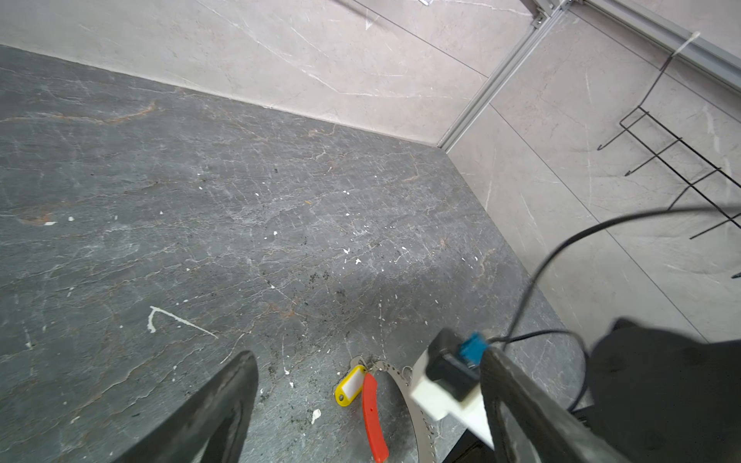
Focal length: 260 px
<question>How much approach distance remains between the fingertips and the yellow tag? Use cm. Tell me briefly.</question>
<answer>Roughly 12.3 cm ahead of the tips.</answer>
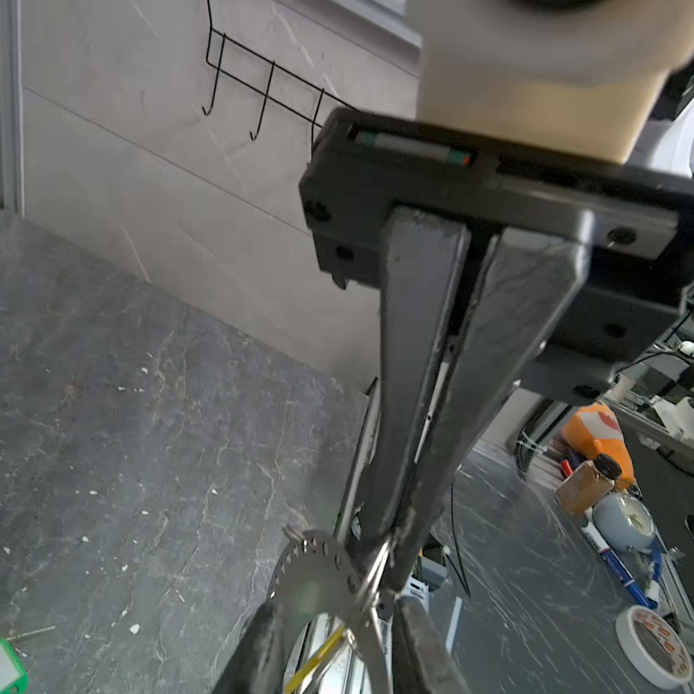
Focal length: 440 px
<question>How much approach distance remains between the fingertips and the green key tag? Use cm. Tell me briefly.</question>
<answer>Roughly 14.8 cm ahead of the tips.</answer>
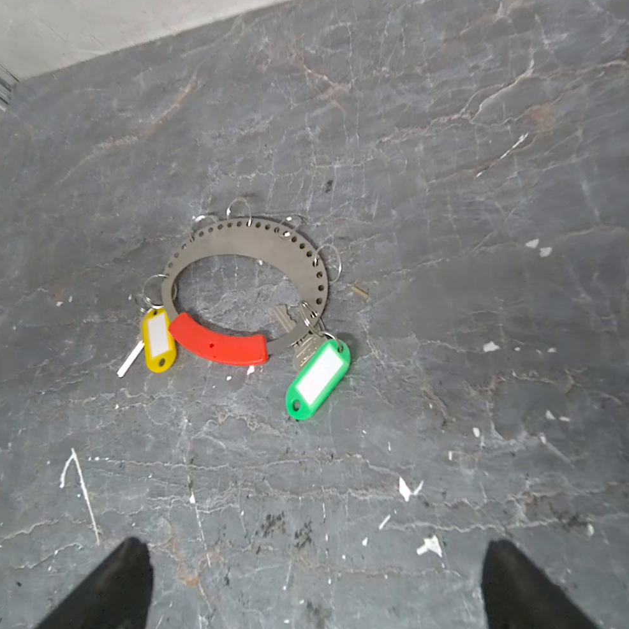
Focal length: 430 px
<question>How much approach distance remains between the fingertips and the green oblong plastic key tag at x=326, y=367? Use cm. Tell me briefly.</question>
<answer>Roughly 13.5 cm ahead of the tips.</answer>
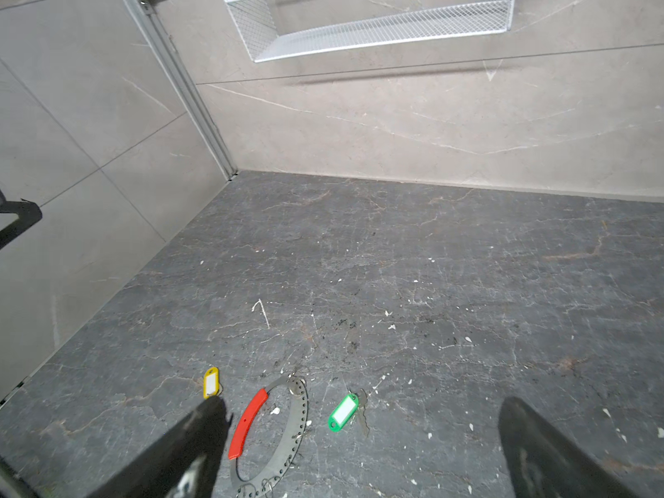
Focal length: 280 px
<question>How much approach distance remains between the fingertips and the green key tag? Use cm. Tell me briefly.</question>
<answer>Roughly 17.9 cm ahead of the tips.</answer>
